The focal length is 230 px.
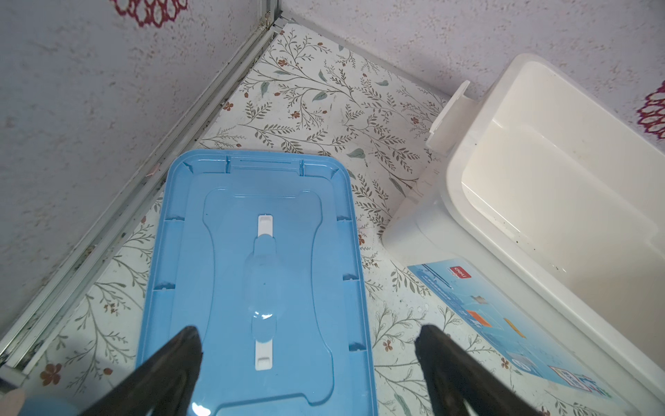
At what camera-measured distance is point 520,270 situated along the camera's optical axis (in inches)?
6.40

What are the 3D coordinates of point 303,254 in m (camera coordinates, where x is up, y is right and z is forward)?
(-0.059, -0.012, 0.302)

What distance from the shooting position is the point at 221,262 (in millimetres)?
281

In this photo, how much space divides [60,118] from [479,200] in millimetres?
557

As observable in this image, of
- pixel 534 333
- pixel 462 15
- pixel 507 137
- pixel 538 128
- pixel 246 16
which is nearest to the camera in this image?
pixel 534 333

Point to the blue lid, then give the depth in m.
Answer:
(222, 252), 0.285 m

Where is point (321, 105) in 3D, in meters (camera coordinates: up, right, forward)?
(0.162, 0.015, 0.401)

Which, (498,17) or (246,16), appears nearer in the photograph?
(498,17)

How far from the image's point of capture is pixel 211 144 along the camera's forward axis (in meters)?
0.339

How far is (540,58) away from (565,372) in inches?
11.85

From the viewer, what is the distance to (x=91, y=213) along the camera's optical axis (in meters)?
0.311

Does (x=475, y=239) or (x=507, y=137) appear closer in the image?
(x=475, y=239)

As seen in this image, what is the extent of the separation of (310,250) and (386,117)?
10.64 inches

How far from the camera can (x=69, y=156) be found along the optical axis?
255mm

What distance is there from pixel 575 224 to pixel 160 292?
0.543 metres

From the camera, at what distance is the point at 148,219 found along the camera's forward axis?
28.9 centimetres

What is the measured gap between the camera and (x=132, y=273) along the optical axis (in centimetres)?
26.6

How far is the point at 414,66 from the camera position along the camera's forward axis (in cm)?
48.2
